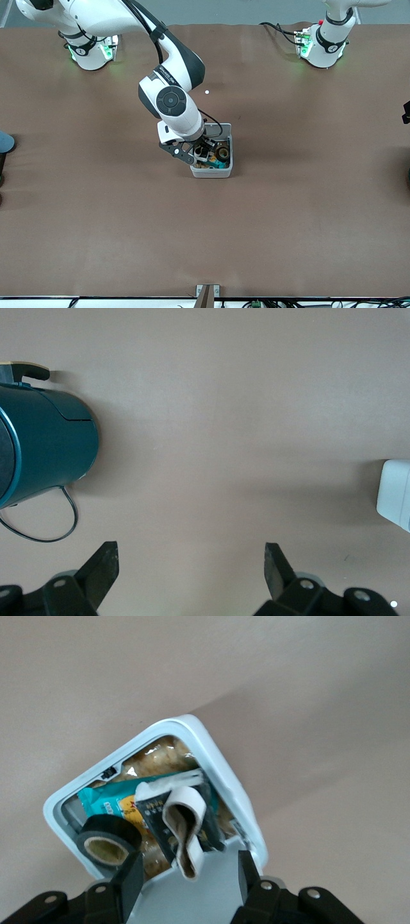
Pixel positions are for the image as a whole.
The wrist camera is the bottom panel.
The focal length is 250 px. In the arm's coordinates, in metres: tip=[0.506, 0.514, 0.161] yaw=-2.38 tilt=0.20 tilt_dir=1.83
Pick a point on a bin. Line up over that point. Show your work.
Bin: pixel (221, 780)
Going straight down, the gripper lands at: (192, 851)
Error right in the image ≈ 0.019 m
Error up in the image ≈ 0.045 m
Image right, in the arm's axes = (cos(yaw), sin(yaw)) = (cos(-2.38), sin(-2.38)) = (-0.724, -0.690)
Image up, in the arm's axes = (-sin(yaw), cos(yaw)) = (0.690, -0.724)
Move = error right × image right + error up × image up = 0.019 × (-0.724, -0.690) + 0.045 × (0.690, -0.724) = (0.017, -0.046) m
New position = tip + move = (0.506, 0.514) + (0.017, -0.046) = (0.523, 0.468) m
Length of the move = √(0.017² + (-0.046)²) = 0.049 m
Lined up before moving (within 0.02 m)? 0.049 ≥ 0.02, so no
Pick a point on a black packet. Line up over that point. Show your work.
Black packet: pixel (154, 811)
Going straight down, the gripper lands at: (192, 851)
Error right in the image ≈ -0.029 m
Error up in the image ≈ 0.025 m
Image right, in the arm's axes = (cos(yaw), sin(yaw)) = (cos(-2.38), sin(-2.38)) = (-0.724, -0.690)
Image up, in the arm's axes = (-sin(yaw), cos(yaw)) = (0.690, -0.724)
Move = error right × image right + error up × image up = -0.029 × (-0.724, -0.690) + 0.025 × (0.690, -0.724) = (0.038, 0.002) m
New position = tip + move = (0.506, 0.514) + (0.038, 0.002) = (0.544, 0.516) m
Length of the move = √(0.038² + 0.002²) = 0.038 m
Lined up before moving (within 0.02 m)? 0.038 ≥ 0.02, so no
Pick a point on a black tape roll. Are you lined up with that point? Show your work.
Black tape roll: pixel (105, 844)
Going straight down, the gripper lands at: (192, 851)
Error right in the image ≈ -0.080 m
Error up in the image ≈ -0.015 m (as if seen from straight overhead; perspective puts the point's pixel above the landing spot)
Image right, in the arm's axes = (cos(yaw), sin(yaw)) = (cos(-2.38), sin(-2.38)) = (-0.724, -0.690)
Image up, in the arm's axes = (-sin(yaw), cos(yaw)) = (0.690, -0.724)
Move = error right × image right + error up × image up = -0.080 × (-0.724, -0.690) + (-0.015) × (0.690, -0.724) = (0.048, 0.066) m
New position = tip + move = (0.506, 0.514) + (0.048, 0.066) = (0.554, 0.580) m
Length of the move = √(0.048² + 0.066²) = 0.082 m
Lined up (within 0.02 m)? 0.082 ≥ 0.02, so no
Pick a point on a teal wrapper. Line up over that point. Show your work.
Teal wrapper: pixel (110, 799)
Going straight down, the gripper lands at: (192, 851)
Error right in the image ≈ -0.071 m
Error up in the image ≈ 0.025 m
Image right, in the arm's axes = (cos(yaw), sin(yaw)) = (cos(-2.38), sin(-2.38)) = (-0.724, -0.690)
Image up, in the arm's axes = (-sin(yaw), cos(yaw)) = (0.690, -0.724)
Move = error right × image right + error up × image up = -0.071 × (-0.724, -0.690) + 0.025 × (0.690, -0.724) = (0.069, 0.031) m
New position = tip + move = (0.506, 0.514) + (0.069, 0.031) = (0.575, 0.545) m
Length of the move = √(0.069² + 0.031²) = 0.076 m
Lined up before moving (within 0.02 m)? 0.076 ≥ 0.02, so no
